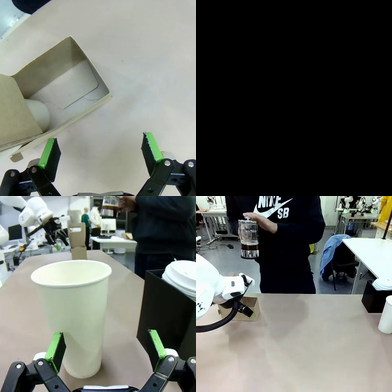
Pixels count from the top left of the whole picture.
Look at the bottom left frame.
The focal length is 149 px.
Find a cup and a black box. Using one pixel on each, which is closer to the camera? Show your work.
Cup: at (73, 314), depth ~ 13.9 cm
Black box: at (169, 314), depth ~ 18.5 cm
Comparison: 13.9 < 18.5
Closer to the camera: cup
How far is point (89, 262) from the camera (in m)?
0.19
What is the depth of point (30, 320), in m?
0.34
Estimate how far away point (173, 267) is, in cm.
18.2
